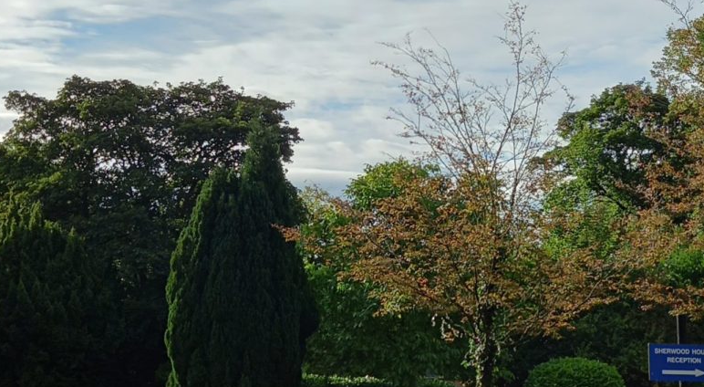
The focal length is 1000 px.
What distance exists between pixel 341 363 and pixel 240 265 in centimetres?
458

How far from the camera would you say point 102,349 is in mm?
32195

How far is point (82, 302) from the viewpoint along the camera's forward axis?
31674mm

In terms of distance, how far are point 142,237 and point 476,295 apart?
19.7 metres

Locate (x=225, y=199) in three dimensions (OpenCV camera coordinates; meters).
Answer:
(-3.73, 0.16, 29.99)

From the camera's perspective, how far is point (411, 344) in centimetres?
2977

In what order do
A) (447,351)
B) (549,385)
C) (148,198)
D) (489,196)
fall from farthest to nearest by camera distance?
(148,198), (447,351), (549,385), (489,196)

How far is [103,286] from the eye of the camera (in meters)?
32.9

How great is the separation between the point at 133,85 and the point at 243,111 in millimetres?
4058

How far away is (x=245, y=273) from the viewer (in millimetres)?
29441

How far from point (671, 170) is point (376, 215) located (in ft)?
17.7

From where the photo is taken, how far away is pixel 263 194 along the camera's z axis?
30.4 m

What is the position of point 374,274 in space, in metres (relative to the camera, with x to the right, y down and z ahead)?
(0.38, 1.36, 17.07)

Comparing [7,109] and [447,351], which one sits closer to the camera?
[447,351]

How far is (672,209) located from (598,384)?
7.94 metres

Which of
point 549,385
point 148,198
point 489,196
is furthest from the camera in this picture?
point 148,198

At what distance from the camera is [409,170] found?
19491 millimetres

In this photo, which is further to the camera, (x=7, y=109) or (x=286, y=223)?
(x=7, y=109)

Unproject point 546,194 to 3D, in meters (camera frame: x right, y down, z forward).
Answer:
(3.48, 0.02, 17.81)

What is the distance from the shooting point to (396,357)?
29.8 metres

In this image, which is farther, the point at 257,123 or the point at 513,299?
the point at 257,123

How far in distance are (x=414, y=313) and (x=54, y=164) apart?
14.6m

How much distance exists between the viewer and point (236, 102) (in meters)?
37.7
